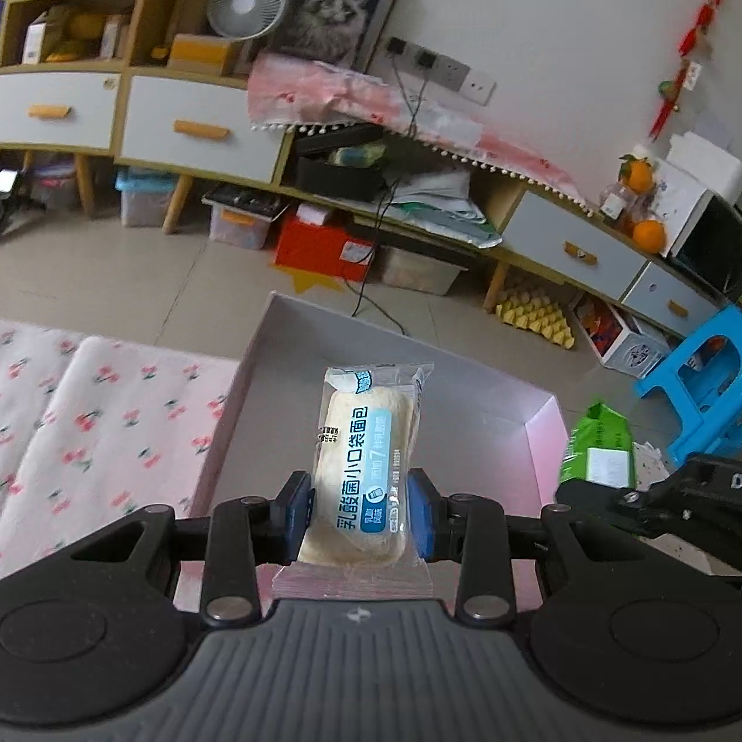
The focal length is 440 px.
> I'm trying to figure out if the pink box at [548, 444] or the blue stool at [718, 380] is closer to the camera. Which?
The pink box
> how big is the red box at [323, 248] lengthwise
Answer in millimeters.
Approx. 224 millimeters
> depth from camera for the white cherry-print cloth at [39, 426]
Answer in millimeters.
Approx. 211 millimeters
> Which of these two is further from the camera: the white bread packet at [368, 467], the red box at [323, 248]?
The red box
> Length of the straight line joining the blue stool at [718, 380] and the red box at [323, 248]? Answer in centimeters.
Approx. 138.5 centimeters
